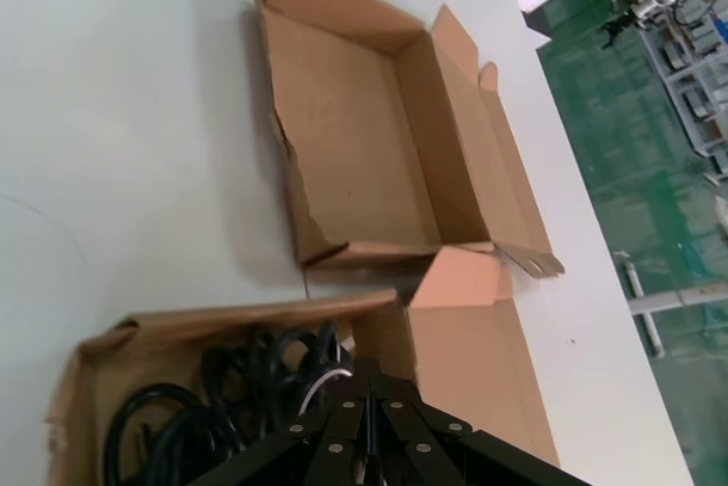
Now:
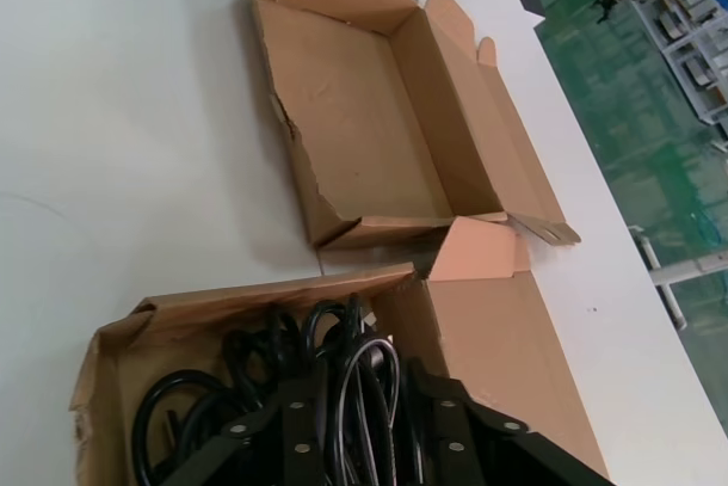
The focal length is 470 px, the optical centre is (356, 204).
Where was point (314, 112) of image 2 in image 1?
[312, 129]
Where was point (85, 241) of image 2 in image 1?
[74, 248]
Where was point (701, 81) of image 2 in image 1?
[699, 113]
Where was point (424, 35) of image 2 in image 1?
[427, 58]
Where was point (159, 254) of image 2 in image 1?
[146, 265]
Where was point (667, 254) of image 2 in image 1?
[651, 282]
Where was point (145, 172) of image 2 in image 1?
[139, 181]
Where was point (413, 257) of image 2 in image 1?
[398, 280]
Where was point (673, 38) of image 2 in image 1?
[676, 68]
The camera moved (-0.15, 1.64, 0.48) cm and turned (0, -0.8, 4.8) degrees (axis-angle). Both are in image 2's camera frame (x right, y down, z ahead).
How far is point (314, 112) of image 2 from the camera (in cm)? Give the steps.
Same point in image 1: (312, 129)
Lens distortion: small
With the camera's turn undone = (312, 129) rotated by (0, 0.8, -4.8) degrees = (312, 133)
Parallax in y = 133 - 112 = 21 px
Pixels from centre = 133 - 204 = -71 px
Depth = (focal length · move down - pixels from centre · move ahead) / parallax = (470 · 1.64 - (-71) · 0.48) / 21 = (770.8 - (-34.08)) / 21 = 804.88 / 21 = 38.3 cm
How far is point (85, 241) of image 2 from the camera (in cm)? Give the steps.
Same point in image 1: (74, 248)
Lens distortion: small
With the camera's turn undone = (74, 248) rotated by (0, 0.8, -4.8) degrees = (87, 271)
Parallax in y = 271 - 241 = 30 px
Pixels from centre = 271 - 204 = 67 px
Depth = (focal length · move down - pixels from centre · move ahead) / parallax = (470 · 1.64 - 67 · 0.48) / 30 = (770.8 - 32.16) / 30 = 738.64 / 30 = 24.6 cm
